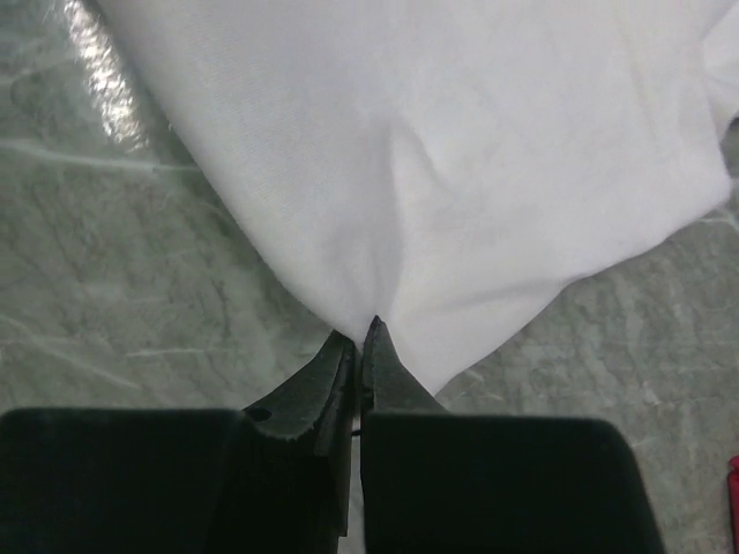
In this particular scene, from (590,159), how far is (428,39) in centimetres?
8.8

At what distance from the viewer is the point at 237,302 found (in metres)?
0.19

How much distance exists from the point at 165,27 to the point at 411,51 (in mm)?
89

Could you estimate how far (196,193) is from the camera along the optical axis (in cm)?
18.1

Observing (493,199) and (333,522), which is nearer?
(333,522)

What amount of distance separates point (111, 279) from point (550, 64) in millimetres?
200

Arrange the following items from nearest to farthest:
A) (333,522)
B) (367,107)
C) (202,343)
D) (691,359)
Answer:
1. (333,522)
2. (367,107)
3. (202,343)
4. (691,359)

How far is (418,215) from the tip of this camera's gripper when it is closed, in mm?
58

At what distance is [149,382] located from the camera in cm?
19.1

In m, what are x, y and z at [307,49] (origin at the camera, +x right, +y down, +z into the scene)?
(-0.025, -0.079, 0.157)

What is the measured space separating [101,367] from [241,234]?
0.08 meters

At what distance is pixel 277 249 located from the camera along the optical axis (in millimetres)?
135

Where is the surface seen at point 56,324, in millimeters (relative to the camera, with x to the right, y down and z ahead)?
(-129, 20, 180)

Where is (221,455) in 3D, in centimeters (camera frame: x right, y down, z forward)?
(-1.1, 1.3, 3.2)

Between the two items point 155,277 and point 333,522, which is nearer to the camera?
point 333,522

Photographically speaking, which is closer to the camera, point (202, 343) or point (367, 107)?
point (367, 107)

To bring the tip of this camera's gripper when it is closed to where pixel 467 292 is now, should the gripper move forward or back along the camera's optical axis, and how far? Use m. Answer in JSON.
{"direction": "forward", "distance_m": 0.043}

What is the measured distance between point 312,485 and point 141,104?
0.557 ft

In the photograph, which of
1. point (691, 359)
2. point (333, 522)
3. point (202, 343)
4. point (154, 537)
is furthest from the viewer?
point (691, 359)

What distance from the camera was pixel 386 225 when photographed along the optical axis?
172mm

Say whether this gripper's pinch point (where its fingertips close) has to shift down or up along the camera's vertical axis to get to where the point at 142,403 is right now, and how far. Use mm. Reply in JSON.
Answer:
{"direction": "down", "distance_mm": 36}

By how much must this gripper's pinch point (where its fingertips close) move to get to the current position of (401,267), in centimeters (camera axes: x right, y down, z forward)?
(1.4, -2.1, 2.8)

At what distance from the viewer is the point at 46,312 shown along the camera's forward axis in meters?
0.18

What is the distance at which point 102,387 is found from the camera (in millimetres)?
188

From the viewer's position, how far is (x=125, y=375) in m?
0.19

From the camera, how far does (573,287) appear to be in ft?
0.73

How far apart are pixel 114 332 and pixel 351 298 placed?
0.360ft
